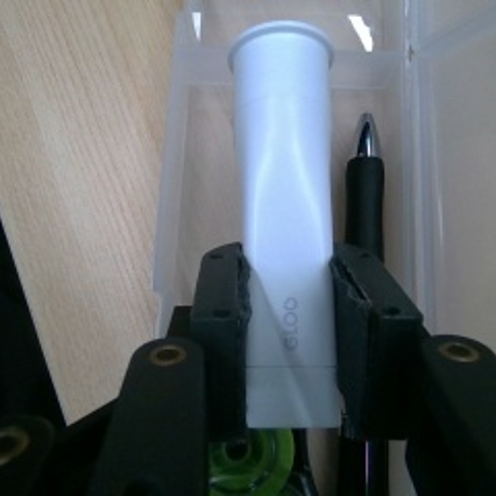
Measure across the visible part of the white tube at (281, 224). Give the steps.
Physical size ≈ 1.9 cm
Edges: (245, 225), (332, 223)
Size in the image = √((332 − 245)² + (225 − 223)²) = 87 px
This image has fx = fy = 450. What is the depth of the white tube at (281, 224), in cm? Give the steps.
Distance = focal length × physical size ÷ size in the image = 450 × 1.9 ÷ 87 = 9.8 cm
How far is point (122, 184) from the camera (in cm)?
14.9
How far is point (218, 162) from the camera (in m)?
0.15
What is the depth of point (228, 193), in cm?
14.7
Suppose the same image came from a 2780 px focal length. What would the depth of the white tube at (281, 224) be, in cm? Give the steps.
Distance = focal length × physical size ÷ size in the image = 2780 × 1.9 ÷ 87 = 60.7 cm
